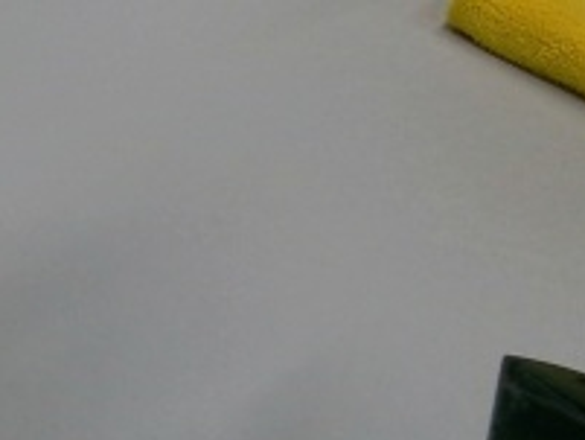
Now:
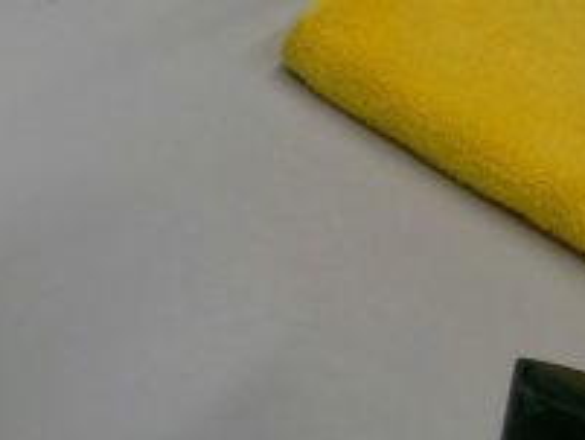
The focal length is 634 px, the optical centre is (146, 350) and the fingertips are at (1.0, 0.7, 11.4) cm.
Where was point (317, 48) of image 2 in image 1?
[486, 5]
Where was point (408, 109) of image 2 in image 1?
[579, 54]
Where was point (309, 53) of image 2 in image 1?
[478, 11]
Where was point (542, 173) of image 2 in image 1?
out of view
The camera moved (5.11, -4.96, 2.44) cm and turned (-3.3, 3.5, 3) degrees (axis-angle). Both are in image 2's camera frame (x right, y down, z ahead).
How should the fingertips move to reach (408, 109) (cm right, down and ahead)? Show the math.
Match in image 1: (579, 54)
Lens distortion: small
With the camera's turn undone = (579, 54) rotated by (3.3, -3.5, -3) degrees = (519, -1)
Shift in x = 519 − 408 = 111 px
Pixels from centre = 519 − 146 = 373 px
Depth = (focal length × move right − pixels from centre × move ahead) ÷ shift = (634 × 5.11 − 373 × 2.44) ÷ 111 = (3239.74 − 910.12) ÷ 111 = 2329.62 ÷ 111 = 21.0 cm
Right of the camera = (x − centre x) × depth ÷ focal length = (408 − 146) × 21.0 ÷ 634 = 8.7 cm
Down from the camera = (y − centre y) × depth ÷ focal length = (109 − 350) × 21.0 ÷ 634 = -8.0 cm
Offset = (right, down, depth) − fingertips = (8.7, -8.0, 21.0) − (1.0, 0.7, 11.4) = (7.7, -8.7, 9.6) cm
Between the fingers? no
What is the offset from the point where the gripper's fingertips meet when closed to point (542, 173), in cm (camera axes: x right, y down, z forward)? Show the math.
Match in image 1: out of view, so can't triangulate
Depth ≈ 18.8 cm
Right of the camera ≈ 11.9 cm
Down from the camera ≈ -5.3 cm
Offset = (right, down, depth) − fingertips = (11.9, -5.3, 18.8) − (1.0, 0.7, 11.4) = (10.9, -6.0, 7.4) cm
Between the fingers? no
